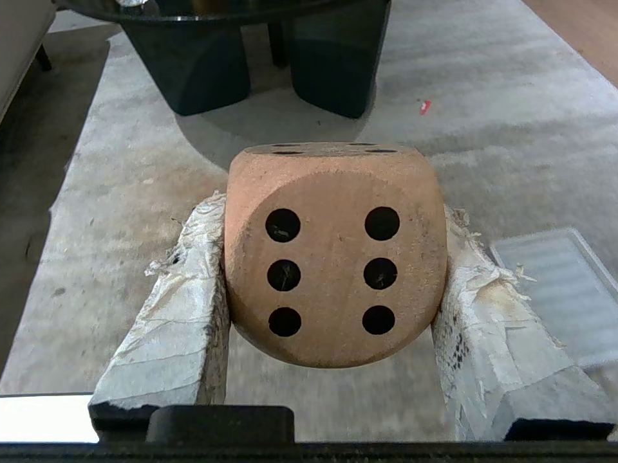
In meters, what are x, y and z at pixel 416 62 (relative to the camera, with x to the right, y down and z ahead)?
(0.335, -0.532, 1.309)

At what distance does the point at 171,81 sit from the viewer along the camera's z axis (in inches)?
43.63

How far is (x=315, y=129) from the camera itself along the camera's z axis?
113.4 centimetres

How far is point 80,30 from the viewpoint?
1651mm

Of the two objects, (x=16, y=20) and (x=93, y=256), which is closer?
(x=93, y=256)

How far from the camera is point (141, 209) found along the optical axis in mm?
992

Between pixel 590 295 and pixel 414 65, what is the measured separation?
843 mm

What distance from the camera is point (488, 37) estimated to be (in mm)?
1372

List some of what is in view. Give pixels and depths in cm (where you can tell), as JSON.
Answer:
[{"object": "flat ribbed translucent lid", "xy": [577, 296], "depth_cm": 78.0}, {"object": "grey rug", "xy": [522, 148], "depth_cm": 103.6}, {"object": "tan wooden die", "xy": [334, 253]}, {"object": "small red scrap", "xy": [425, 106], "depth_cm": 116.5}]

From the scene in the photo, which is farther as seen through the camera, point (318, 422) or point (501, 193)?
point (501, 193)

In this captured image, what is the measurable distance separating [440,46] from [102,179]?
1.118m

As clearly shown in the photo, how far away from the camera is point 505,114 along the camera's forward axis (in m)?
1.122

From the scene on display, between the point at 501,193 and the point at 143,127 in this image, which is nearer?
the point at 501,193

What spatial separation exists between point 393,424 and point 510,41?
4.134 feet

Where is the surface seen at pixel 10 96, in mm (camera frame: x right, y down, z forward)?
(-811, -367, 1077)

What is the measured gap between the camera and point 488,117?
1119 mm

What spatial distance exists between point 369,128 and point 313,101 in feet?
0.641

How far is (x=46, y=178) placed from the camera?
3.572 ft
